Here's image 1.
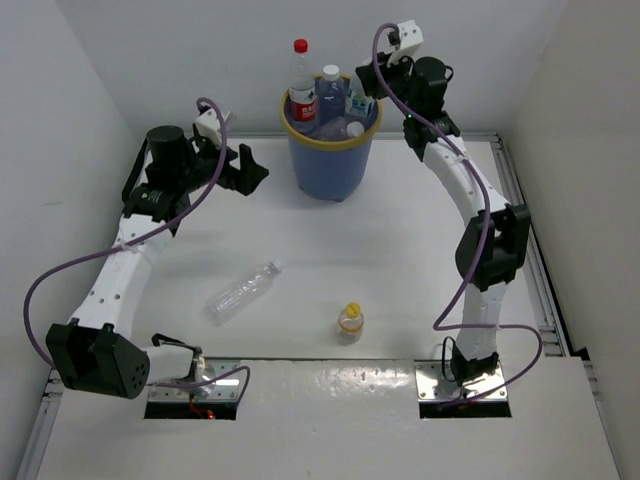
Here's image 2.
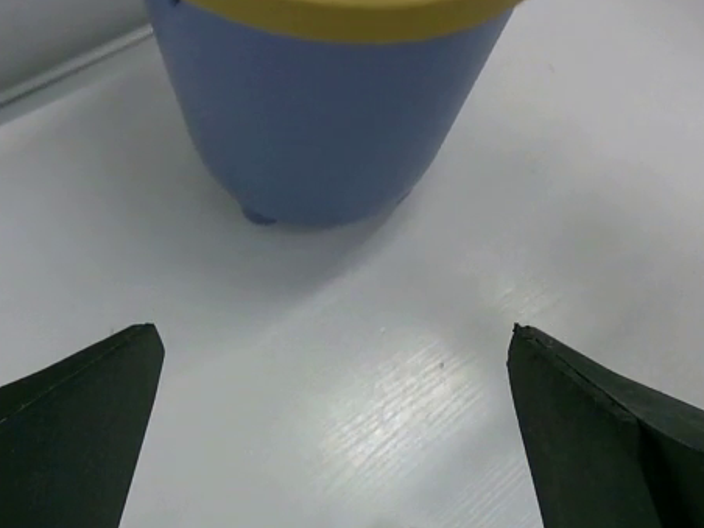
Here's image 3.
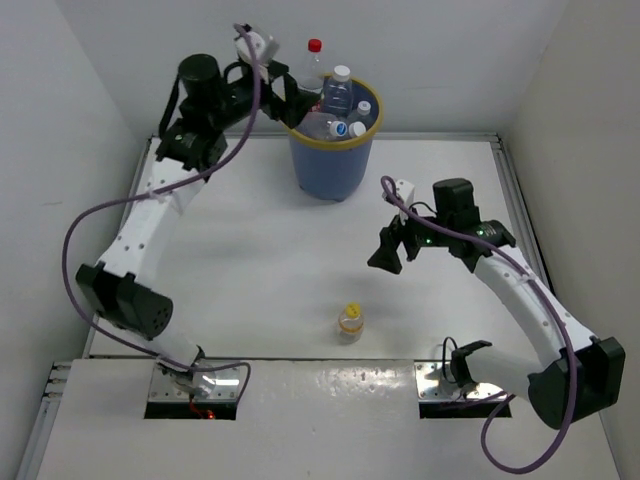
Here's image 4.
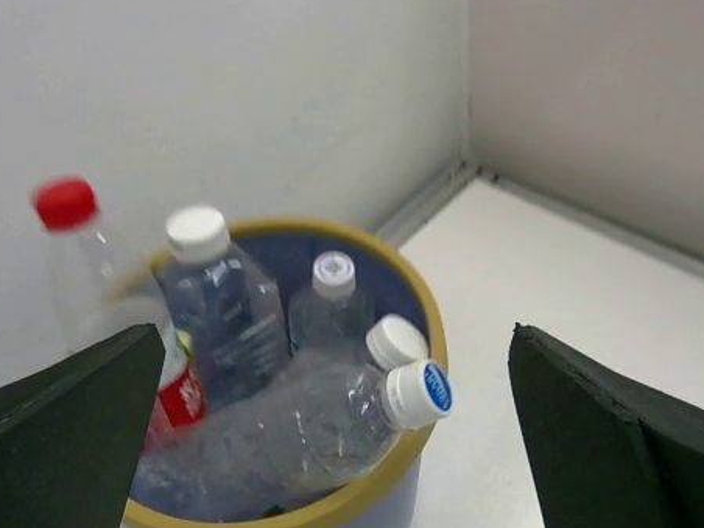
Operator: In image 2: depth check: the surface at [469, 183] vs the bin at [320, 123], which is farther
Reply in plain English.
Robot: Comparing how far the surface at [469, 183] and the bin at [320, 123] are from the camera, the farther is the surface at [469, 183].
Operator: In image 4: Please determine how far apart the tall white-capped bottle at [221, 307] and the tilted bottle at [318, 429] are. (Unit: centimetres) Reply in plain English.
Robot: The segment joining the tall white-capped bottle at [221, 307] and the tilted bottle at [318, 429] has a length of 15 cm.
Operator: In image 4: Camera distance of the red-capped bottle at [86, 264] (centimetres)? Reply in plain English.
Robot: The camera depth at the red-capped bottle at [86, 264] is 35 cm.
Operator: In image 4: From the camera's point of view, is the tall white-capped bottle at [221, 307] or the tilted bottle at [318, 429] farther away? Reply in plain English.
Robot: Comparing how far the tilted bottle at [318, 429] and the tall white-capped bottle at [221, 307] are from the camera, the farther is the tall white-capped bottle.
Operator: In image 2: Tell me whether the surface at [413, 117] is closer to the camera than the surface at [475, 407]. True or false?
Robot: true
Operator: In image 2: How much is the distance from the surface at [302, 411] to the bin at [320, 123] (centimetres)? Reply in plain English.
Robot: The direct distance between the surface at [302, 411] and the bin at [320, 123] works out to 22 cm.
